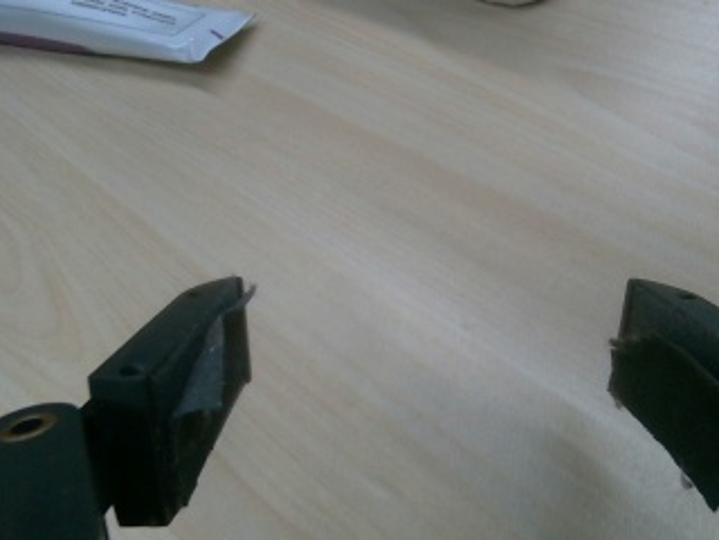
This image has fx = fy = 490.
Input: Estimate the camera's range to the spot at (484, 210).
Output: 6.5 in
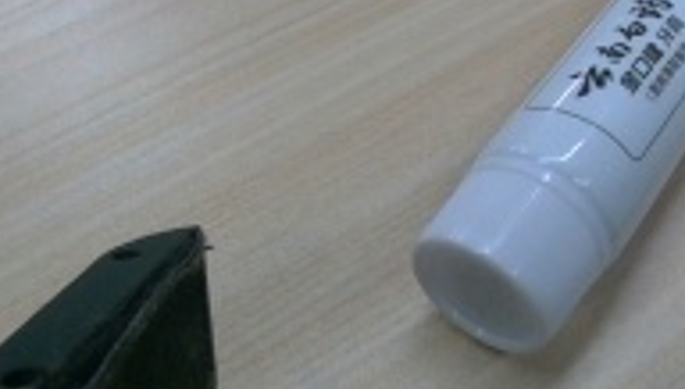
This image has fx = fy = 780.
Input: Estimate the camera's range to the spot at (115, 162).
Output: 6.8 in
